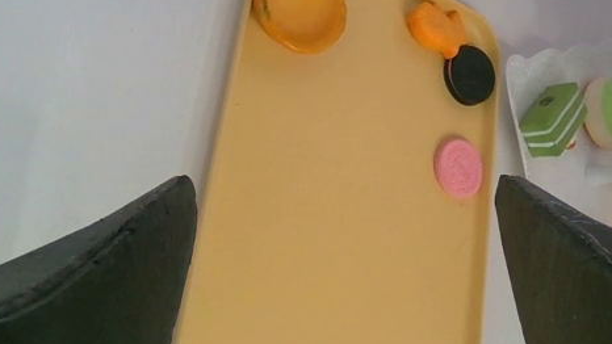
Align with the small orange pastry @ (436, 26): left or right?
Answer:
Going by the photo, right.
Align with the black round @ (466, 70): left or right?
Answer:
Going by the photo, right.
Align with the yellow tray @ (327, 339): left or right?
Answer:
Going by the photo, left.
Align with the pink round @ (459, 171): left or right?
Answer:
Going by the photo, right.
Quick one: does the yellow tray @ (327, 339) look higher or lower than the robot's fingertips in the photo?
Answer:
The yellow tray @ (327, 339) is lower in the photo.
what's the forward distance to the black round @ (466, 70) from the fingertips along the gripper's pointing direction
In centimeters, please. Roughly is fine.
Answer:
Approx. 23cm.
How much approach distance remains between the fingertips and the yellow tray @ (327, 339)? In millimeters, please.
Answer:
35mm ahead.
